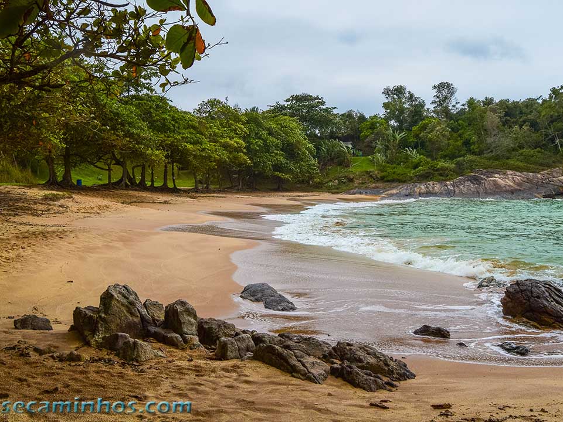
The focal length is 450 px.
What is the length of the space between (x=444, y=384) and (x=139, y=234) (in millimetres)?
9992

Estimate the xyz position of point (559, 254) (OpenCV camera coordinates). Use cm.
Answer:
(771, 121, 1236)

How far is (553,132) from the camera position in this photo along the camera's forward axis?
5398 cm

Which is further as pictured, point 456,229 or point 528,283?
point 456,229

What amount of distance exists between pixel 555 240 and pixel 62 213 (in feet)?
57.4

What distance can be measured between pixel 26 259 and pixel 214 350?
512 cm

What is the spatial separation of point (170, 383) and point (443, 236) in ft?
46.7

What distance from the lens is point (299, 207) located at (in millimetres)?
31419

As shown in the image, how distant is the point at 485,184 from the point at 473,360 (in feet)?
153

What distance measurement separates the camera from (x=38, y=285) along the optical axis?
693 cm

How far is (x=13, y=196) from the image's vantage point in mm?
19037

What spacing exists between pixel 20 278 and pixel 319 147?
55261 mm

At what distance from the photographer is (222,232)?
15700mm

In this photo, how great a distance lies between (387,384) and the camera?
416 cm

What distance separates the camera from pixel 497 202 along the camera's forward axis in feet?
133

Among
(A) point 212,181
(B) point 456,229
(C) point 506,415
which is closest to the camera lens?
(C) point 506,415

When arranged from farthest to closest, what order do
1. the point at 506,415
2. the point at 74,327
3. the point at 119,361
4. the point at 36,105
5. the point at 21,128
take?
the point at 21,128 → the point at 36,105 → the point at 74,327 → the point at 119,361 → the point at 506,415

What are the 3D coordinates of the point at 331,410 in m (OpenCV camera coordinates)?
(0.37, 1.48, 3.34)

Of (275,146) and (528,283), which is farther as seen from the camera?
(275,146)

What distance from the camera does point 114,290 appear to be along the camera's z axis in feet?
15.9

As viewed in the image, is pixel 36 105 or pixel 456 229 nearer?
pixel 36 105

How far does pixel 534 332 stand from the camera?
626 cm

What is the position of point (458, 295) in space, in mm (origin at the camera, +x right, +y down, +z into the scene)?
(3260, 1562, 8242)
